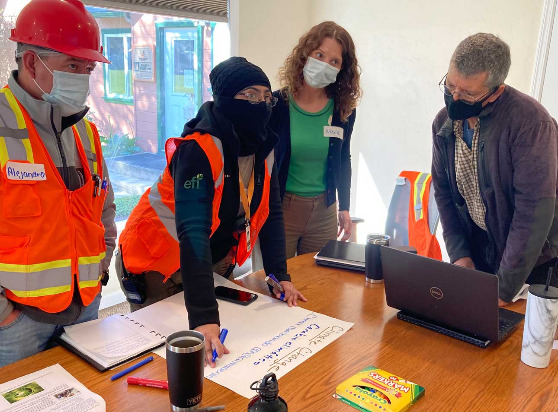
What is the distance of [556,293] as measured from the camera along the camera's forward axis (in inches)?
45.6

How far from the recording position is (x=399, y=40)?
3561 millimetres

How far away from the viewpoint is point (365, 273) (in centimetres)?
175

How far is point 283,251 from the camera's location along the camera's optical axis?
168 cm

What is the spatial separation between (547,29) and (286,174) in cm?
196

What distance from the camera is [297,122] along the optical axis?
2.26m

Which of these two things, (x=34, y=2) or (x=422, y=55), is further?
(x=422, y=55)

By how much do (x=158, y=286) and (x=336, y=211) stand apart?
1180 millimetres

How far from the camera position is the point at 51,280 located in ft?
4.35

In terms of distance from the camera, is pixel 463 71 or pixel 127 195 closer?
pixel 463 71

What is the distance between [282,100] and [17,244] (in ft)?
4.49

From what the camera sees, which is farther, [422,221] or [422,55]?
[422,55]

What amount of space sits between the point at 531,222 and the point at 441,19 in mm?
2298

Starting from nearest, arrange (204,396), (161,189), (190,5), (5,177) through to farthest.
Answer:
(204,396), (5,177), (161,189), (190,5)

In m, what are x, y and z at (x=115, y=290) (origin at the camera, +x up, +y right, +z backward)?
(-0.57, -1.11, -3.26)

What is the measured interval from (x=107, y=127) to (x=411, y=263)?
2670 millimetres

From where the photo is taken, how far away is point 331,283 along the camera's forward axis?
5.55 ft

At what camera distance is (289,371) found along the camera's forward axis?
1.13 m

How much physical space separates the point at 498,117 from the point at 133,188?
274 centimetres

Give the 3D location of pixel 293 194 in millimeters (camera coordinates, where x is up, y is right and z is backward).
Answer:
(53, 71, -2295)

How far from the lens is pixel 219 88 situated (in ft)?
4.90

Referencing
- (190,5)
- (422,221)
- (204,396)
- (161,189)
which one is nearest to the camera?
(204,396)

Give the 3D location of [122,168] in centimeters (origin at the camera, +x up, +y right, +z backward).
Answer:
(27, -114, -349)
